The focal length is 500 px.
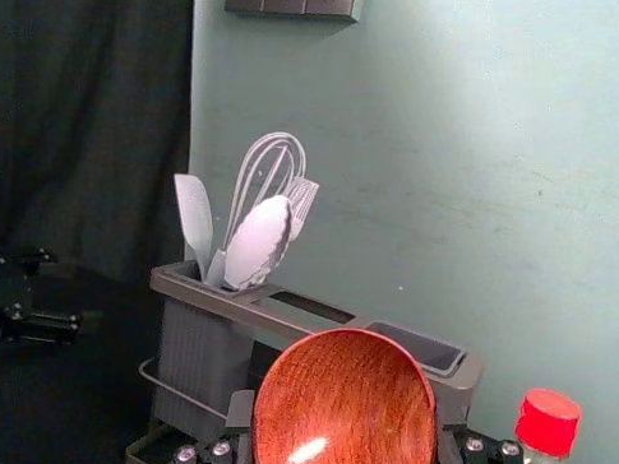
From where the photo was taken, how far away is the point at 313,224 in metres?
0.971

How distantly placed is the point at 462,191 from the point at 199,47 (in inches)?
24.38

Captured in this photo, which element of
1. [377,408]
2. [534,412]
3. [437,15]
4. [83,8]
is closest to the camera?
[377,408]

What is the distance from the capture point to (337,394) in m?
0.162

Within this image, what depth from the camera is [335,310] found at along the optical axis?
362 mm

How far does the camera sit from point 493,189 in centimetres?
81.0

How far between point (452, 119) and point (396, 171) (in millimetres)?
128

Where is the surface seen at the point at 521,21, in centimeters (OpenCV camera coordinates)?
(32.4, -32.4, 76.0)

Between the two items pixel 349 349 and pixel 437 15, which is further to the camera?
pixel 437 15

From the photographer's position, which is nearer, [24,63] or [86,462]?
[86,462]

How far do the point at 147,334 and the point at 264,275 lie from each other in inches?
12.61

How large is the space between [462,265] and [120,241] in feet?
2.208

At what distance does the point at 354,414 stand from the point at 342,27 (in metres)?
0.851

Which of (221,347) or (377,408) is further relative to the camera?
(221,347)

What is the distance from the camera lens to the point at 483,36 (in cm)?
78.9

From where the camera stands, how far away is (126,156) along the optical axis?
3.281 ft

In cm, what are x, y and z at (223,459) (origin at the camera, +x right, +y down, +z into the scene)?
(-2.2, 5.9, 13.0)

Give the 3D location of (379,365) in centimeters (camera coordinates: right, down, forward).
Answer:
(2.2, 4.2, 16.0)

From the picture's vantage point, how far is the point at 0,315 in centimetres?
39.3

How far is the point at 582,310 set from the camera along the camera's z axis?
30.37 inches

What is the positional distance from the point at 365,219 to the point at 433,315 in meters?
0.207

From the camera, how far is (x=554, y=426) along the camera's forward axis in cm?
27.3

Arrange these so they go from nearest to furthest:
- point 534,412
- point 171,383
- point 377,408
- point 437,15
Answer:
point 377,408 < point 534,412 < point 171,383 < point 437,15
